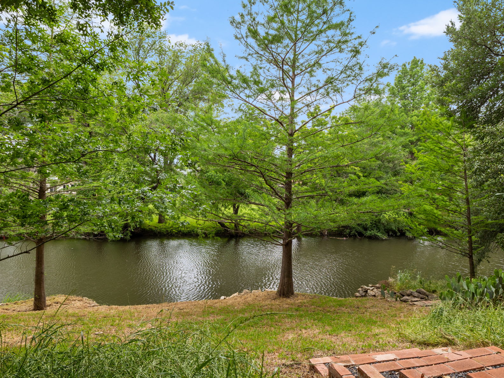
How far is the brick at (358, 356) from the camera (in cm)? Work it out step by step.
Edges: (349, 357), (367, 355)
Real size ≈ 18.2 cm
Size in the image = √((367 - 349)² + (357 - 355)²) = 18 px
Focal length ≈ 280 px
Distance = focal length × real size / size in the image = 280 × 18.2 / 18 = 283.1 cm
